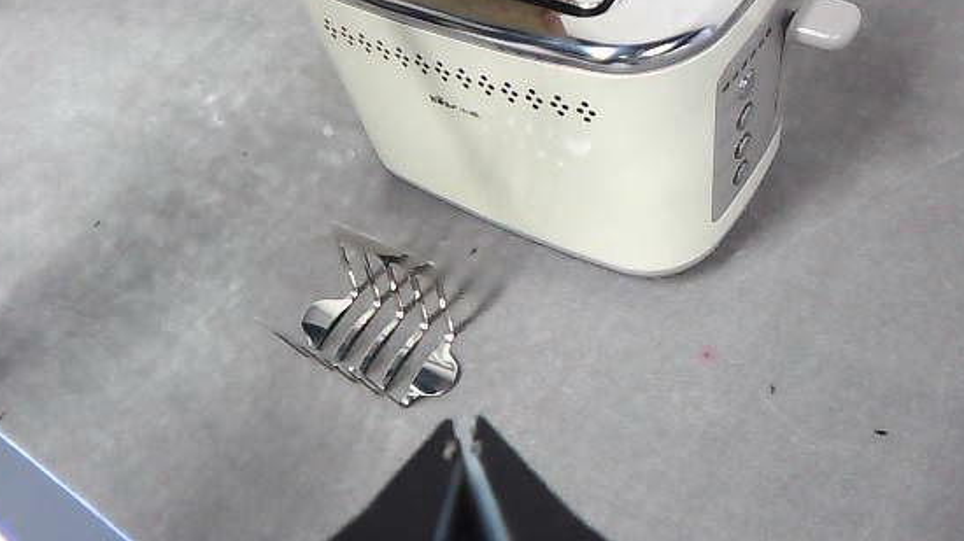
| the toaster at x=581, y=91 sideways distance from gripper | 5 cm to the right. |
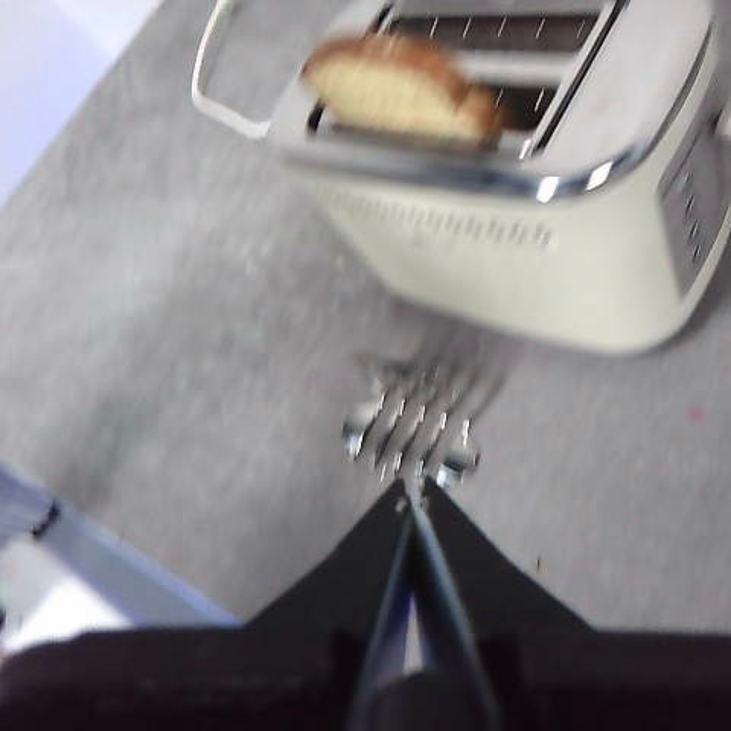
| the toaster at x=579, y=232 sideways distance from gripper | 8 cm to the right. |
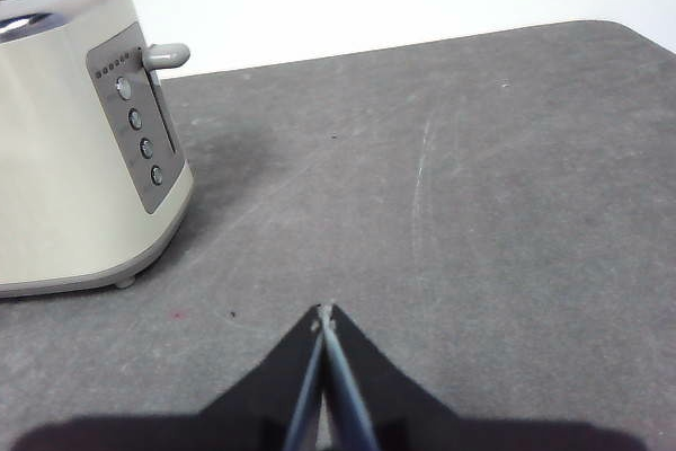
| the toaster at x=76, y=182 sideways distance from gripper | 15 cm to the left. |
